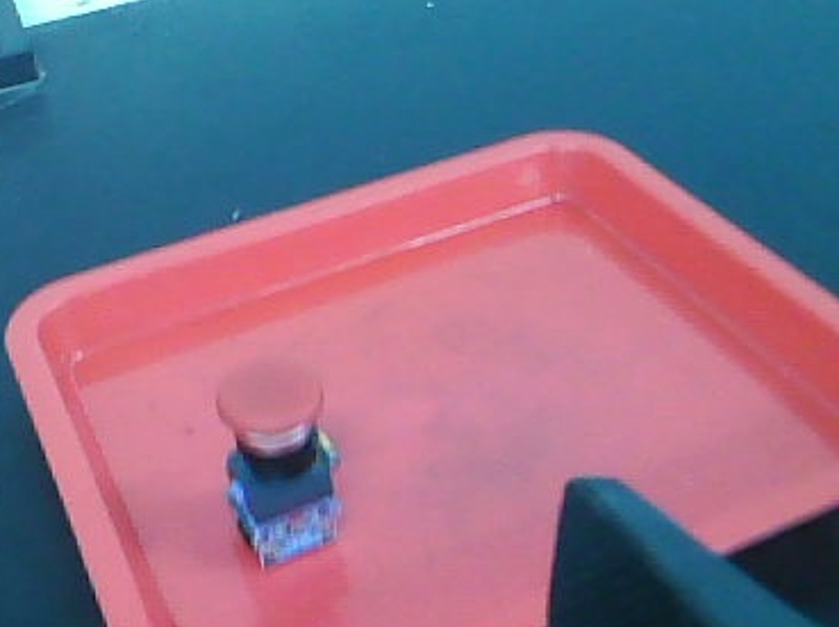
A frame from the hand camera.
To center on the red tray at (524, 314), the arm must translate right.
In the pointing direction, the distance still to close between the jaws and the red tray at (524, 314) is 15.4 inches.
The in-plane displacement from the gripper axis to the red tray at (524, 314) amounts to 5.0 inches right and 5.7 inches down.
